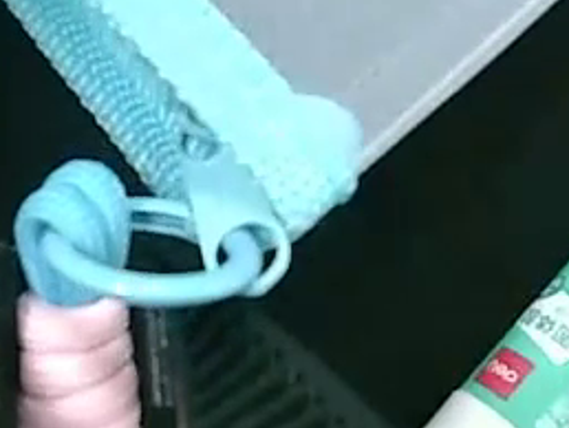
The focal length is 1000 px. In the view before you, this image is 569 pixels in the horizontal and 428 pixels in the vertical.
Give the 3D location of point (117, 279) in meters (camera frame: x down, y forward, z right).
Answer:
(0.007, 0.113, -0.019)

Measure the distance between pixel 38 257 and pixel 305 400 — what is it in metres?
0.036

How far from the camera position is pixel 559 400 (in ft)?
0.661

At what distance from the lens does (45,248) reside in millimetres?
113

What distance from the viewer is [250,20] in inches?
7.62

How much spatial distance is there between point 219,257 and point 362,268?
9.3 centimetres

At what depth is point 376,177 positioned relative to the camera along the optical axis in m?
0.208

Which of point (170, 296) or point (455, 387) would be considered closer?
point (170, 296)

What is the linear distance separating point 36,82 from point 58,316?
3.34 inches

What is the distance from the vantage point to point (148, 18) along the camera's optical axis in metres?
0.113

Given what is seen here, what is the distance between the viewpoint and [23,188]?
18.8 centimetres

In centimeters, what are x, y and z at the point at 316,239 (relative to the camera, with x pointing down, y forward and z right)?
(0.5, 20.5, 0.6)

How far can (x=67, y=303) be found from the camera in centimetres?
11.6

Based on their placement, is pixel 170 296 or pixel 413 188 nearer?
pixel 170 296

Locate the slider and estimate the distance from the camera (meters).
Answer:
(223, 212), 0.116 meters

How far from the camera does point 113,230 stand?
0.386ft

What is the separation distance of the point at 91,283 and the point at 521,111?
129 millimetres
